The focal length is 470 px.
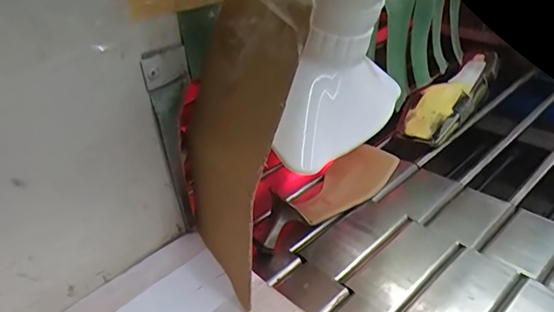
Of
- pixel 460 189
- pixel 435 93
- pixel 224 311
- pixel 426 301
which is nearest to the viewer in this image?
pixel 224 311

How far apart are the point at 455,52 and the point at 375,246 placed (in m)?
0.38

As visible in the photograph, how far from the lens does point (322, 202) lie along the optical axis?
1.856 ft

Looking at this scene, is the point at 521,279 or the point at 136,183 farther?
the point at 521,279

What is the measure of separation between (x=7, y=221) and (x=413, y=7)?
0.53m

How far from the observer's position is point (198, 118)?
0.41m

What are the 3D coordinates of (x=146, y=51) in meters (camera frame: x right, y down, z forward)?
(-0.103, -0.083, 0.371)

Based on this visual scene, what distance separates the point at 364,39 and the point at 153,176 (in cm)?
22.3

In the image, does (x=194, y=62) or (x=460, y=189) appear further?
(x=460, y=189)

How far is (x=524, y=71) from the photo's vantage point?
0.83m

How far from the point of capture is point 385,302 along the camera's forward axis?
0.45m

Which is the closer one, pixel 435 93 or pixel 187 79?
pixel 187 79

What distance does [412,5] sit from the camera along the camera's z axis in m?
0.62

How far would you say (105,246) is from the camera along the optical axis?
41.1cm

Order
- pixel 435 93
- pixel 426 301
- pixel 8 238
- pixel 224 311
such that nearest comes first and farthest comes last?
pixel 8 238, pixel 224 311, pixel 426 301, pixel 435 93

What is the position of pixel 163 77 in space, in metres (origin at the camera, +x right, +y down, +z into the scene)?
(-0.094, -0.065, 0.390)

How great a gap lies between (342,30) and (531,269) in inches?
12.00

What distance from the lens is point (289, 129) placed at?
0.39 m

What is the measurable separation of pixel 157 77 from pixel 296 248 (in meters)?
0.25

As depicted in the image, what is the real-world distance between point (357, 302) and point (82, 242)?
25.8 cm

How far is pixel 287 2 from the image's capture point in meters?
0.32

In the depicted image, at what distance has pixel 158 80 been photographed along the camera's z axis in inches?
15.19

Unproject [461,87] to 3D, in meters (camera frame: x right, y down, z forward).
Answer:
(0.267, -0.100, 0.678)
